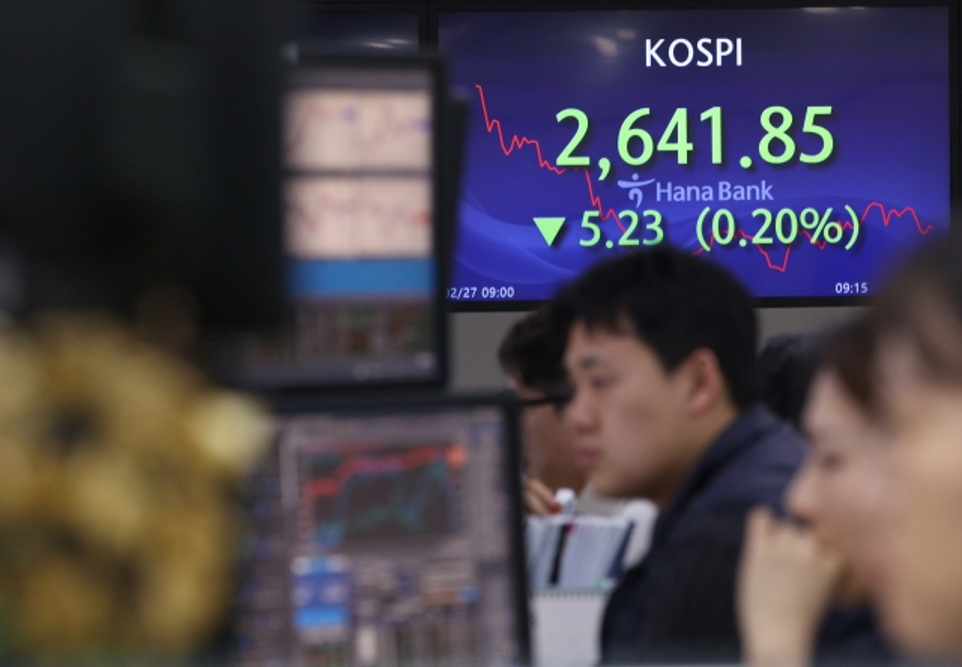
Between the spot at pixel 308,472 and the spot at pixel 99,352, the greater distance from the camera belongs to the spot at pixel 308,472.
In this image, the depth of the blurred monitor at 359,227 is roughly 1.98 m.
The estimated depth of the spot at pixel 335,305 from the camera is 1.98 m.
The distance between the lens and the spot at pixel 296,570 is 1.94 m.
